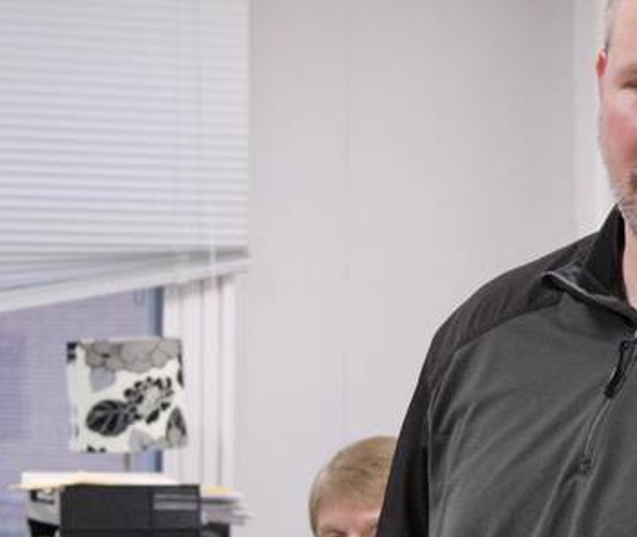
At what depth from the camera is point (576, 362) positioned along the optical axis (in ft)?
5.30

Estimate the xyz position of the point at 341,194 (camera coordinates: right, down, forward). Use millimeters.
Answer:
(61, -196, 5622)

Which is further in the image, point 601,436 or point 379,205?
point 379,205

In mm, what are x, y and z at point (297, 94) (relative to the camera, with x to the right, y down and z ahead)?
(-54, -455, 5581)

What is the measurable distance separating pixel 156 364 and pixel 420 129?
131 centimetres

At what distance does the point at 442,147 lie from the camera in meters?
5.74

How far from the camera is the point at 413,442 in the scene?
1788 mm

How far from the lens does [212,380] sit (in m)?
5.43

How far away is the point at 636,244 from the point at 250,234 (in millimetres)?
3891

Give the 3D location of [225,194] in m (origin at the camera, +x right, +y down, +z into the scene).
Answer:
(-0.24, -0.19, 5.44)

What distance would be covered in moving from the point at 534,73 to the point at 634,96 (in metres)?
4.33

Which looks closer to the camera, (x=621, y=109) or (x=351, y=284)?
(x=621, y=109)

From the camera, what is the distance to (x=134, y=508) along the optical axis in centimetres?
416

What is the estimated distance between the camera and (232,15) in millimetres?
5437

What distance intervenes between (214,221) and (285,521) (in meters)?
0.80

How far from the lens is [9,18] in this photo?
519 centimetres

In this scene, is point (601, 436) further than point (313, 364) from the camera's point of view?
No

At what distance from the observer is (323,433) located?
219 inches

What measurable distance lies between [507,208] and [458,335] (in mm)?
4070

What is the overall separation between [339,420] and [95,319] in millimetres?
697

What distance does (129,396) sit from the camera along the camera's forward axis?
185 inches
